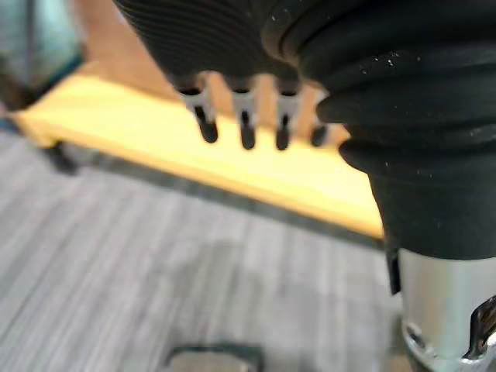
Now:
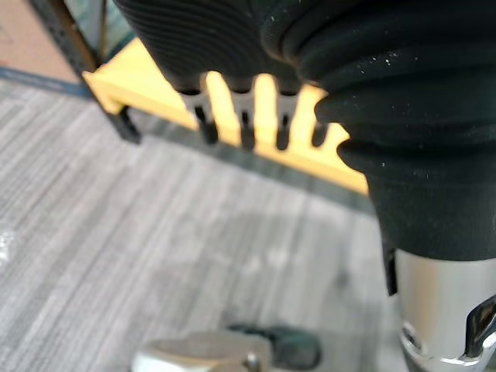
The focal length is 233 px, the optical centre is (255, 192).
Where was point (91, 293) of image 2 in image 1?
[25, 332]
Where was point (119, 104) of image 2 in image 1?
[53, 138]
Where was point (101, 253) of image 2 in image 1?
[36, 289]
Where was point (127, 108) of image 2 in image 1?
[60, 142]
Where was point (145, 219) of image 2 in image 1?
[83, 250]
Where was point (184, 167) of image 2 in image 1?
[125, 196]
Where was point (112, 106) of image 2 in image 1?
[46, 141]
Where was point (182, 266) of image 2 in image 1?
[124, 293]
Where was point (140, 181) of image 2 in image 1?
[78, 212]
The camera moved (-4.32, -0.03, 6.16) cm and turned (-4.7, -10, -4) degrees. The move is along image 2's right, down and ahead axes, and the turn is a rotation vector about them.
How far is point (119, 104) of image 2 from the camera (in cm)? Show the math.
In image 1: (53, 138)
Lens distortion: small
Without the rotation = (53, 138) rotated by (4.7, 10, 4) degrees = (116, 114)
Shift in y = 114 - 104 = 10 px
Pixels from centre = 114 - 192 = -78 px
Depth = (focal length · move down - pixels from centre · move ahead) / shift = (233 · (-0.03) - (-78) · 6.16) / 10 = (-6.99 - (-480.48)) / 10 = 473.49 / 10 = 47.3 cm
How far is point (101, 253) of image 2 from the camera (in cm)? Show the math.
In image 1: (36, 289)
Lens distortion: small
Without the rotation = (36, 289) rotated by (4.7, 10, 4) degrees = (102, 245)
Shift in y = 245 - 253 = -8 px, too small to triangulate
Estimated depth ≈ 45.9 cm
